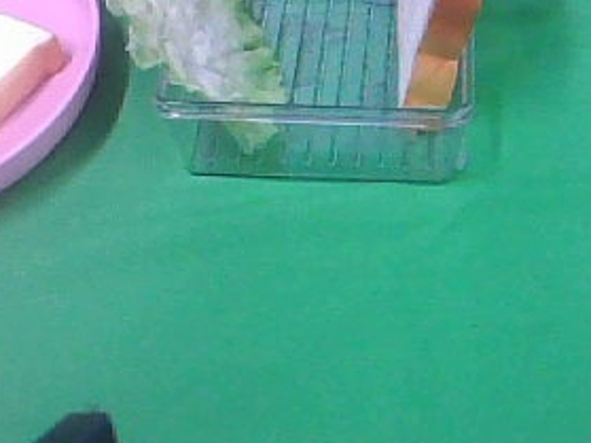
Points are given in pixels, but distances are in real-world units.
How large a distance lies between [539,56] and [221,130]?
16.4 centimetres

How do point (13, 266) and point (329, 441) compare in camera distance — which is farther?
point (13, 266)

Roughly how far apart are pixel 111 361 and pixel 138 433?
3.4cm

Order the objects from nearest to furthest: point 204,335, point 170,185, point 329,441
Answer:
1. point 329,441
2. point 204,335
3. point 170,185

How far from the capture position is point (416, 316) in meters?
0.42

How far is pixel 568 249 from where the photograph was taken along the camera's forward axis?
1.413 feet

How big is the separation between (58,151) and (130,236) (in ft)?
0.21

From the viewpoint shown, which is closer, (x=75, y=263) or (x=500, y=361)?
(x=500, y=361)

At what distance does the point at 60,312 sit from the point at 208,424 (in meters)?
0.08

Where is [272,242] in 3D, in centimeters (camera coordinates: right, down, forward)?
(-1.0, 0.9, 44.4)

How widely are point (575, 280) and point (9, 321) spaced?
22.5 centimetres

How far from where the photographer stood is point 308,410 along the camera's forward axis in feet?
1.29

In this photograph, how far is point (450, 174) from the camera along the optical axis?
454 millimetres

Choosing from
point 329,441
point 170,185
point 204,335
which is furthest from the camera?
point 170,185

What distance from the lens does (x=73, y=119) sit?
477mm

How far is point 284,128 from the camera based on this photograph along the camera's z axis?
1.441 feet

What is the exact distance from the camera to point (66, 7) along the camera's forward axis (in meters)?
0.53

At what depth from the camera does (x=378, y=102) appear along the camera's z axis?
490 mm

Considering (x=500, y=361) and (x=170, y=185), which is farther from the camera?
(x=170, y=185)

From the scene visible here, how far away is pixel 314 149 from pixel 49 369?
0.14 meters

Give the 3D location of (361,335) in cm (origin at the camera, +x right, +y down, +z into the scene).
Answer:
(2.6, 4.5, 41.2)

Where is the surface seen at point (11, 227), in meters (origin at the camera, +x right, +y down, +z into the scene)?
(-0.119, 0.002, 0.459)

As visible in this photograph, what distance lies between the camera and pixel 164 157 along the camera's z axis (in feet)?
1.57
